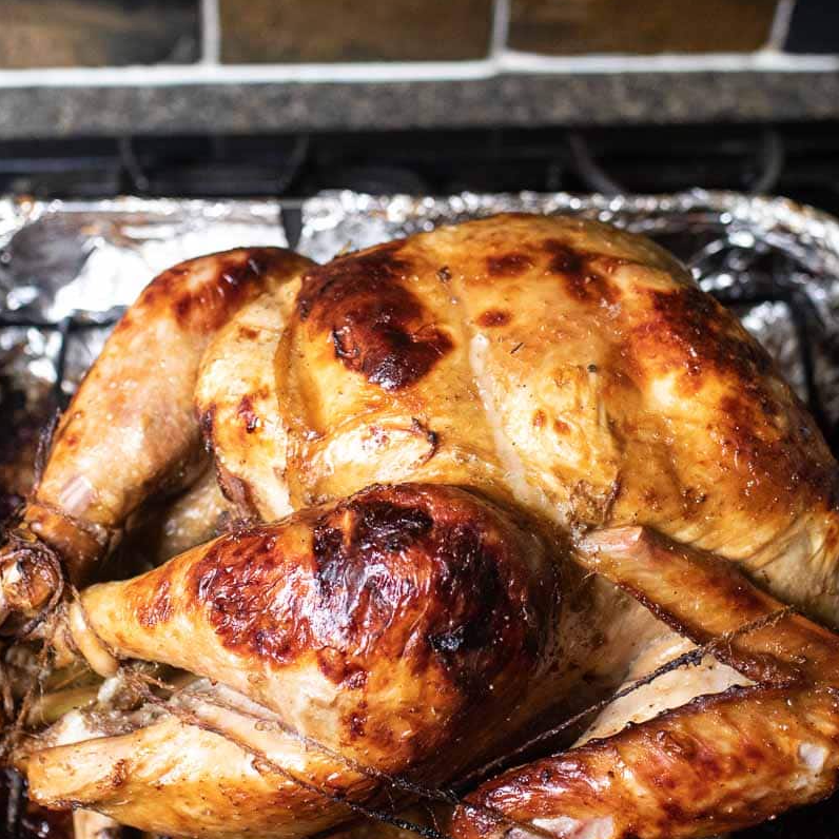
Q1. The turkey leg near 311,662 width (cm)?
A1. Roughly 9.6 cm

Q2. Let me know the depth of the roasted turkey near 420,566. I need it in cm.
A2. Roughly 79.8 cm

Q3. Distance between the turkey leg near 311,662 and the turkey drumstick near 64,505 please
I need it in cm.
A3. Roughly 14.1 cm

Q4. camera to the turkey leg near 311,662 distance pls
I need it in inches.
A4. Roughly 31.6 in

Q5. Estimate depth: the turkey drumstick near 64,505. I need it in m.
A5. Roughly 0.899 m

